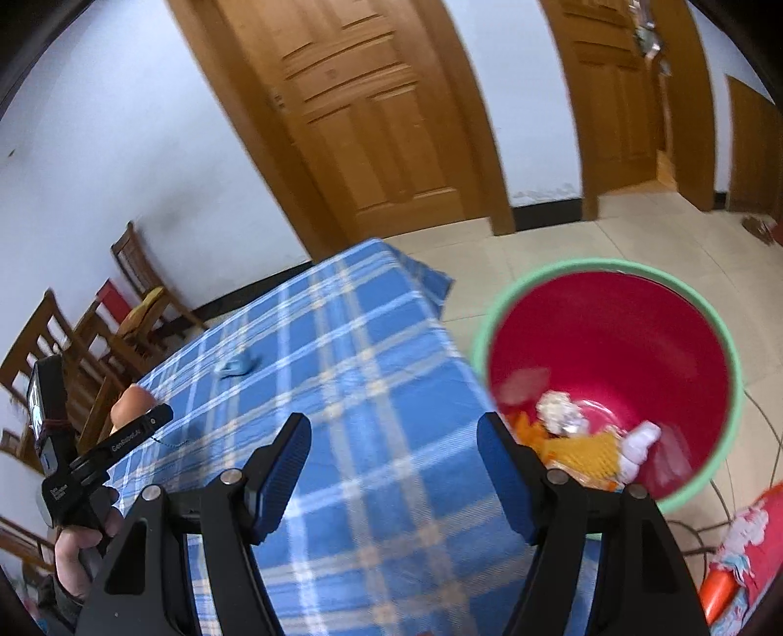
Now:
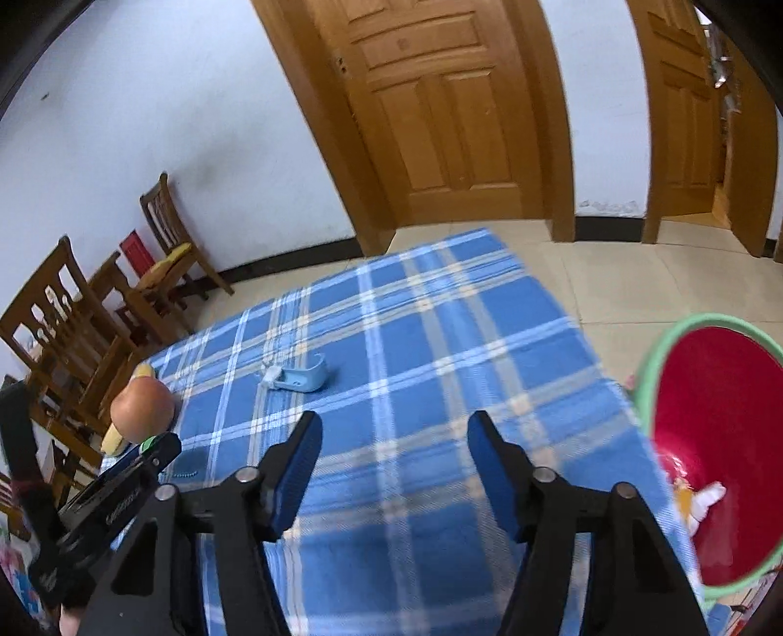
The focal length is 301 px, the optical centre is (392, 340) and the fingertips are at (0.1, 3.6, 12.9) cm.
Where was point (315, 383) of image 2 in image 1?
[244, 367]
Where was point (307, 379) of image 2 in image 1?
[239, 365]
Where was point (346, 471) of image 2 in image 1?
[259, 417]
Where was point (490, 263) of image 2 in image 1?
[369, 264]
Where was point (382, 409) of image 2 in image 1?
[283, 375]
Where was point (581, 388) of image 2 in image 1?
[412, 337]
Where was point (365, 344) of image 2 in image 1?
[278, 337]
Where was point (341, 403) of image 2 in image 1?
[260, 376]
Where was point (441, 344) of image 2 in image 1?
[324, 327]
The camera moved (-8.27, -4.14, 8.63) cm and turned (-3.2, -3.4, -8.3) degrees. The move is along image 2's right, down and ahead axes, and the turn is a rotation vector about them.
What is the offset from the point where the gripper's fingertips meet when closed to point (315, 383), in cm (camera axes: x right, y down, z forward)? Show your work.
Match in image 1: (244, 367)
Lens distortion: small
Corrected for the turn = (244, 367) rotated by (3.2, 3.4, 8.3) degrees = (265, 330)
Shift in y = 330 - 383 = -53 px
Pixels from centre = 330 - 340 = -10 px
Depth = (focal length · move down - pixels from centre · move ahead) / shift = (301 · (-4.14) - (-10) · 8.63) / (-53) = (-1246.14 - (-86.3)) / (-53) = -1159.84 / (-53) = 21.9 cm
Right of the camera ≈ -5.8 cm
Down from the camera ≈ 3.3 cm
From the fingertips = (right, down, depth) - fingertips = (-5.8, 3.3, 21.9) - (0.1, 3.6, 12.9) = (-5.9, -0.3, 9.0) cm
Between the fingers? no
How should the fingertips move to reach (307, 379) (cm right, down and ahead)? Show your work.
Match in image 1: (239, 365)
Lens distortion: small
Corrected for the turn = (239, 365) rotated by (3.2, 3.4, 8.3) degrees = (260, 327)
Shift in y = 327 - 379 = -52 px
Pixels from centre = 327 - 340 = -13 px
Depth = (focal length · move down - pixels from centre · move ahead) / shift = (301 · (-4.14) - (-13) · 8.63) / (-52) = (-1246.14 - (-112.19)) / (-52) = -1133.95 / (-52) = 21.8 cm
Right of the camera ≈ -6.4 cm
Down from the camera ≈ 3.0 cm
From the fingertips = (right, down, depth) - fingertips = (-6.4, 3.0, 21.8) - (0.1, 3.6, 12.9) = (-6.5, -0.6, 8.9) cm
Between the fingers? no
